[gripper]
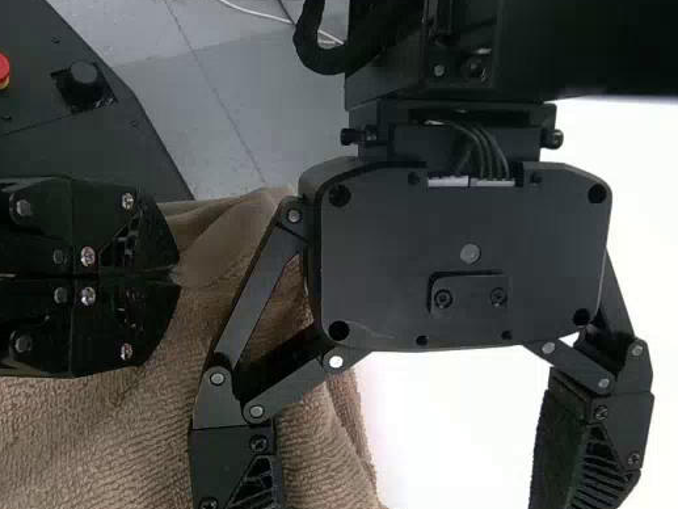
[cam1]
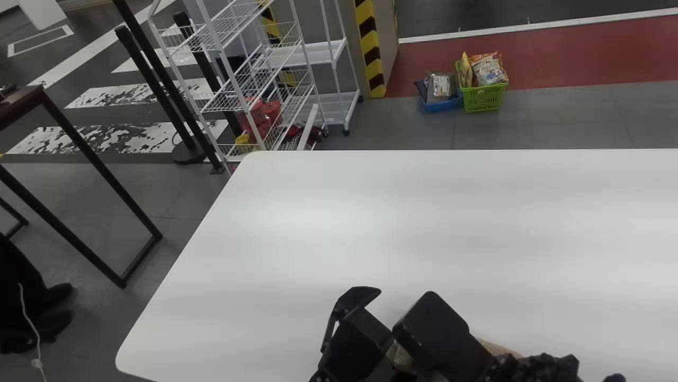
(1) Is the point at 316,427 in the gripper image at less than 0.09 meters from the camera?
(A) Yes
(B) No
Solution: B
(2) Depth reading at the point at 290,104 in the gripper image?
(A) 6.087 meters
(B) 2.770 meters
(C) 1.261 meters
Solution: C
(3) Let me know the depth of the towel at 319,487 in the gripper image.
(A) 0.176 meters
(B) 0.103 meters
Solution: A
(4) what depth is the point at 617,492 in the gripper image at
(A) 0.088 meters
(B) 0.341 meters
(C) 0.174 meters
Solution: C
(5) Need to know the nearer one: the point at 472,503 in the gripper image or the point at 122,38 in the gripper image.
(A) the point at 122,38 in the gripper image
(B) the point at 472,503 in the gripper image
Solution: B
